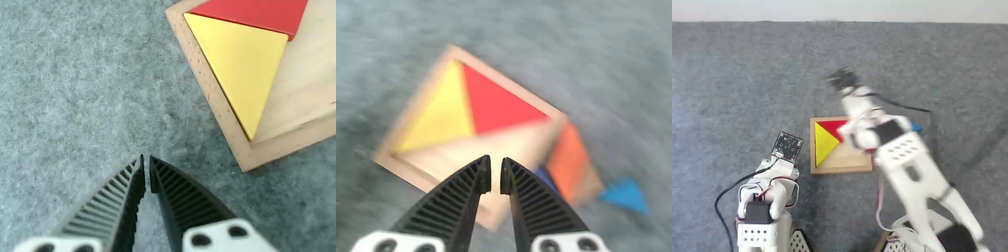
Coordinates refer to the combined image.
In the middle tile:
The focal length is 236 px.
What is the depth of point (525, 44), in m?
0.228
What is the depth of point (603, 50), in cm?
23.2
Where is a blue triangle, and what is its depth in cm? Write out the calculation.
Pixel: (625, 196)
Opposite edges: (622, 207), (631, 179)
Size in pixels = √((631 - 622)² + (207 - 179)²) = 29 px
Physical size ≈ 2.7 cm
Distance from the camera = focal length · physical size / size in pixels = 236 · 2.7 / 29 = 22.0 cm
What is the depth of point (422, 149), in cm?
21.3
